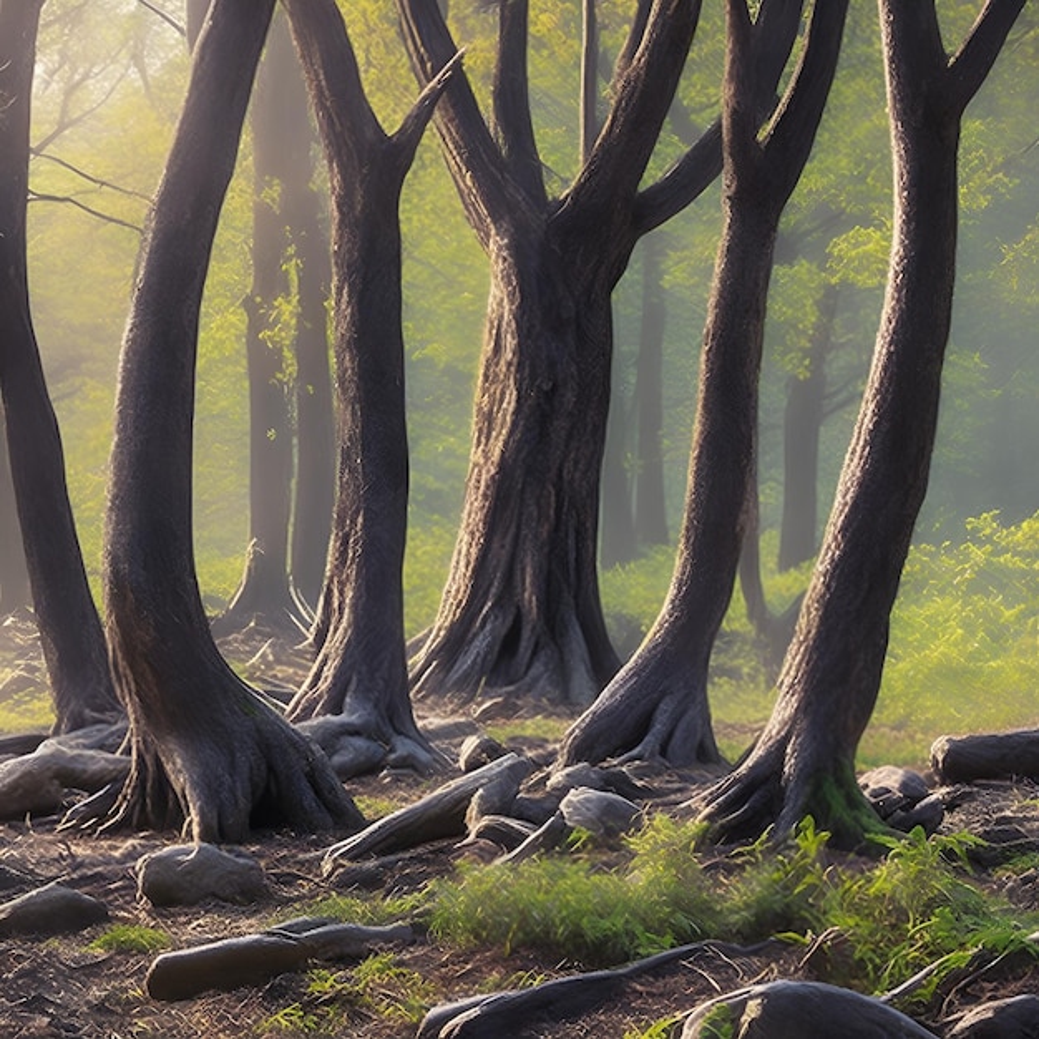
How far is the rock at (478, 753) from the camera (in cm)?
2210.9
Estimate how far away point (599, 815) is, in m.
15.922
